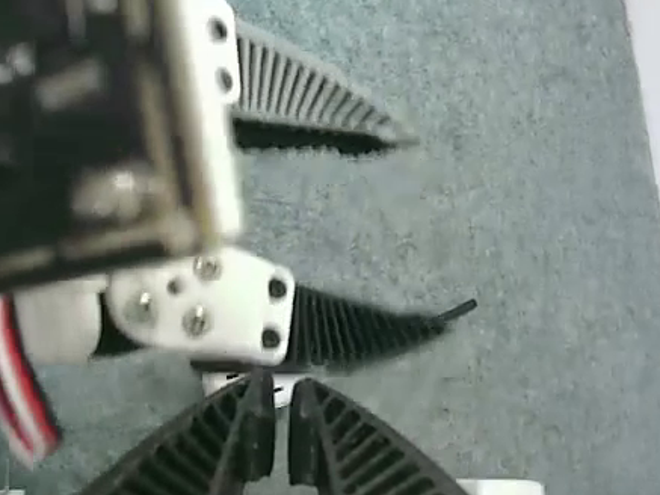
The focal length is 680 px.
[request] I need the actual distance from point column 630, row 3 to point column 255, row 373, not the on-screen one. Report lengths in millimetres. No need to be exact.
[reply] 553 millimeters
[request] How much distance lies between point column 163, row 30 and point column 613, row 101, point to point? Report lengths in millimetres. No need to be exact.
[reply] 516 millimeters
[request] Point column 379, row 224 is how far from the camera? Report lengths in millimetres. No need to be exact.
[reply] 408 millimeters
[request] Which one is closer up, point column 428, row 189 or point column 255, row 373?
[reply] point column 255, row 373
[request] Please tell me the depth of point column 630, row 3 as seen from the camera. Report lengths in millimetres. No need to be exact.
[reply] 566 millimeters
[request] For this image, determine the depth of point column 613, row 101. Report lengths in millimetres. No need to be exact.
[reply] 526 millimeters
